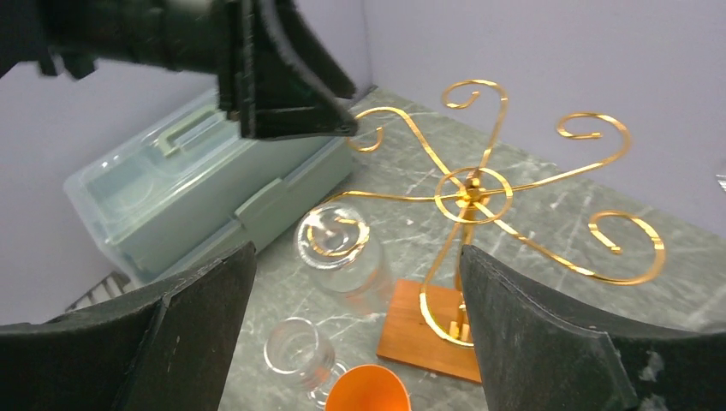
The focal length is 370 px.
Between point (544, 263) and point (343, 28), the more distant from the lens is point (343, 28).
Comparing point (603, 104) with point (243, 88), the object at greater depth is point (603, 104).
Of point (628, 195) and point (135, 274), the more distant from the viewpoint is point (628, 195).
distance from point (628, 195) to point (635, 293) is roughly 18.5 centimeters
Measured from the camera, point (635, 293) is 53.7 centimeters away.
